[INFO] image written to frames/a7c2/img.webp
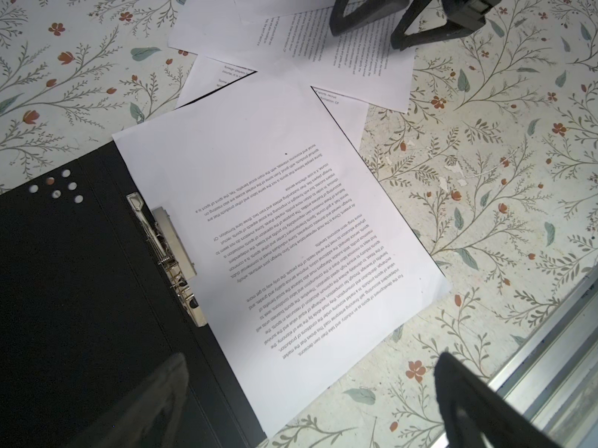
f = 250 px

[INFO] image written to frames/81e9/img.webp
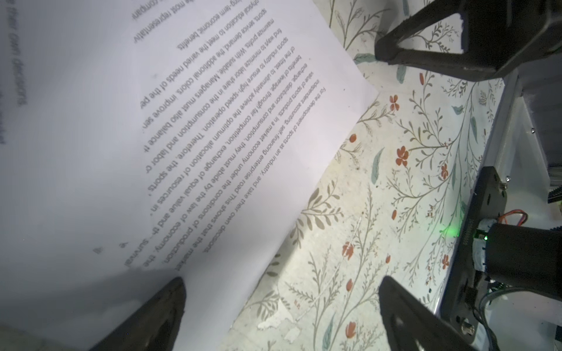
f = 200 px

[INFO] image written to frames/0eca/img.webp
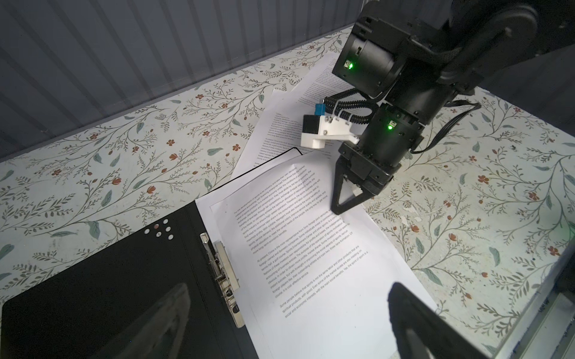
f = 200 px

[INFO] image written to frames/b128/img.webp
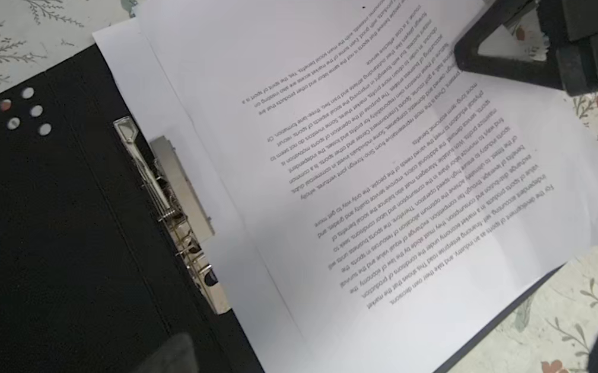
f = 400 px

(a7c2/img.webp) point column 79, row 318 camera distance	23.1 cm.
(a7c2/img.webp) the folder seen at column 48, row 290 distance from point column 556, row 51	66.2 cm.
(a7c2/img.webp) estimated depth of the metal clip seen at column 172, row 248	22.6 cm.
